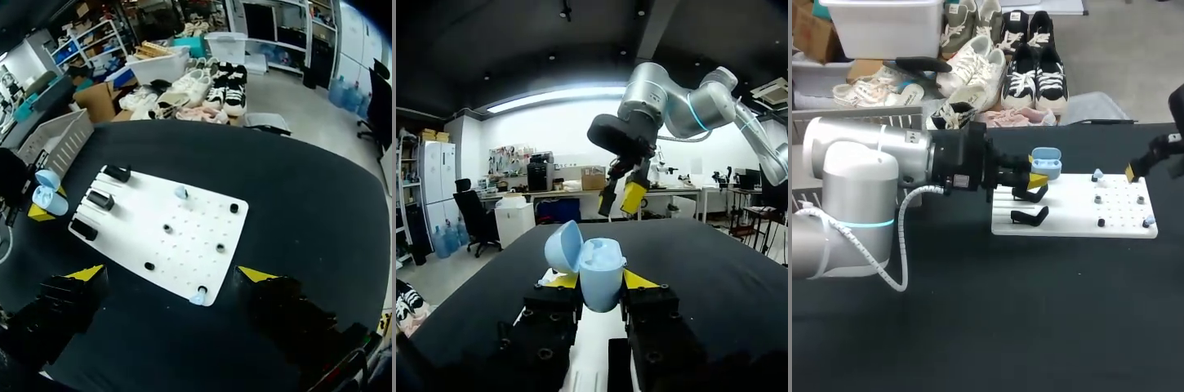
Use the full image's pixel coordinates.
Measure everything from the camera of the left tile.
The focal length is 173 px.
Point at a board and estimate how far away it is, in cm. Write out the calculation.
Pixel: (167, 214)
Opposite edges: (138, 274), (174, 181)
Span in pixels = √((174 − 138)² + (274 − 181)²) = 100 px
Real span ≈ 15.9 cm
Distance = focal length × real span ÷ span in pixels = 173 × 15.9 ÷ 100 = 27.5 cm
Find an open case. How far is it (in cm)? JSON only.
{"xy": [51, 198], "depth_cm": 15.3}
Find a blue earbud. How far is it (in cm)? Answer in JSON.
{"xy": [197, 298], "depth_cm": 17.2}
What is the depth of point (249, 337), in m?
0.16
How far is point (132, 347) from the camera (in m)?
0.19
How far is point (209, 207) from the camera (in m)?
0.25
